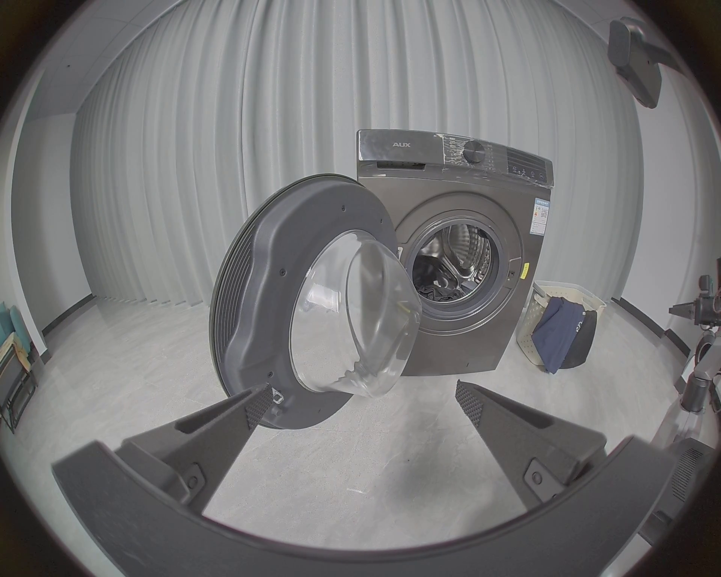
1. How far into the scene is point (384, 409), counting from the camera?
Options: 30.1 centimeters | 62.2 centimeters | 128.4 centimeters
62.2 centimeters
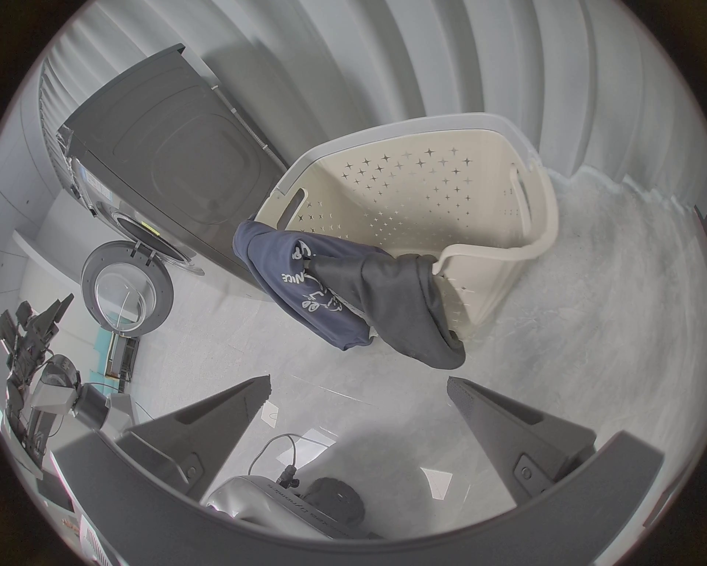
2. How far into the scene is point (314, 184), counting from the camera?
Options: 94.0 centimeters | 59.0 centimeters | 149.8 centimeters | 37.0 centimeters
37.0 centimeters
